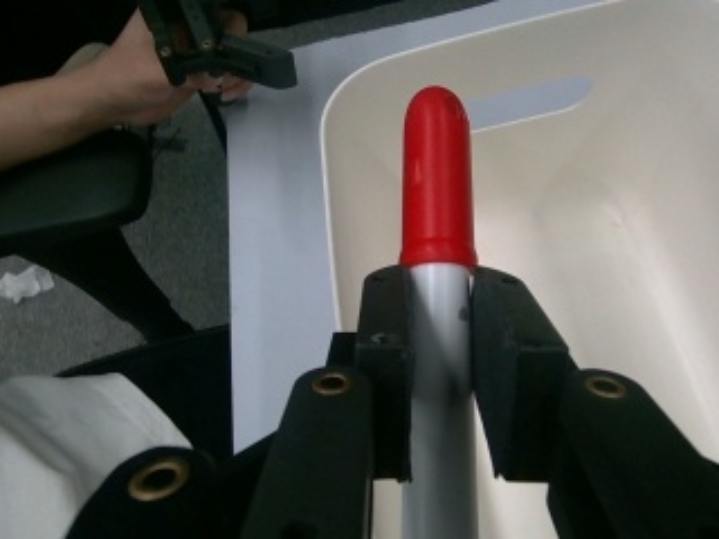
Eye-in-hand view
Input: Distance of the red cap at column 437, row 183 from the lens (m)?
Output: 0.119
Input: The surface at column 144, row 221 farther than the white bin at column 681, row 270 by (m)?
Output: 1.036
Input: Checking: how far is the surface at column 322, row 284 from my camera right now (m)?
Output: 0.342
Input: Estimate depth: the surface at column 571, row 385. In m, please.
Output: 0.069
